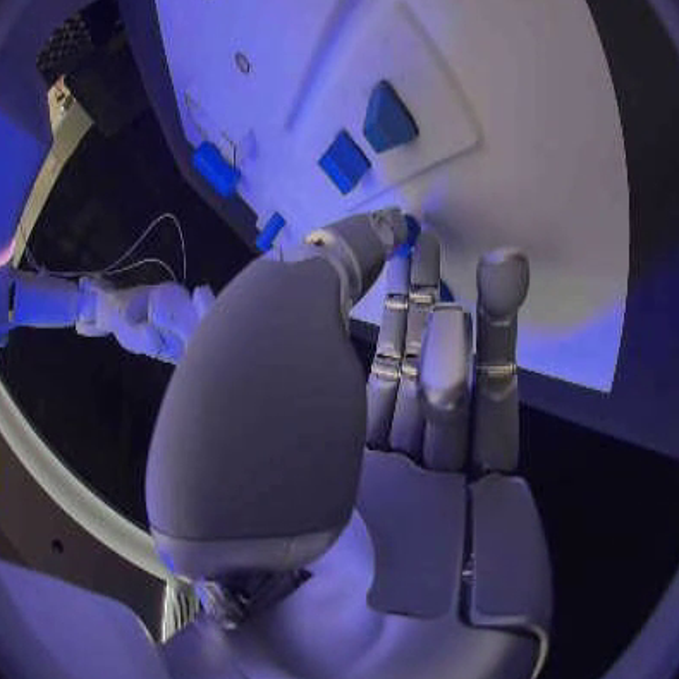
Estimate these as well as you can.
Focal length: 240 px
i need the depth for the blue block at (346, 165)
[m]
approx. 0.113 m
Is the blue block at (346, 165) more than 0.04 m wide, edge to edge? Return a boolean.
false
